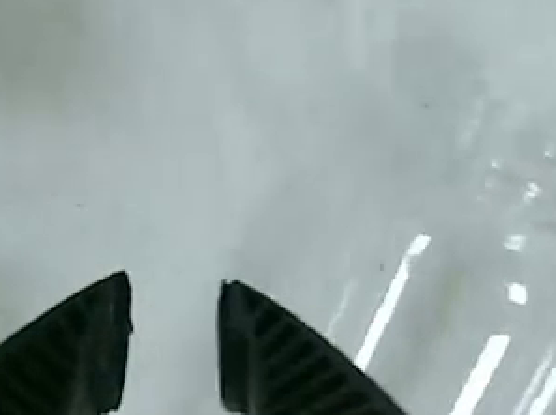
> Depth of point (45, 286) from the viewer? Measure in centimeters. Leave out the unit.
17.2
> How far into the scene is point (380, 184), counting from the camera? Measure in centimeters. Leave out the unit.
18.1
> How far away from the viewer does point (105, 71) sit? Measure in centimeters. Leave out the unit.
16.3
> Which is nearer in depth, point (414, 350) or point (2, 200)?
point (2, 200)
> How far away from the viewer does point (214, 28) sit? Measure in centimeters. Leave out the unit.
16.5
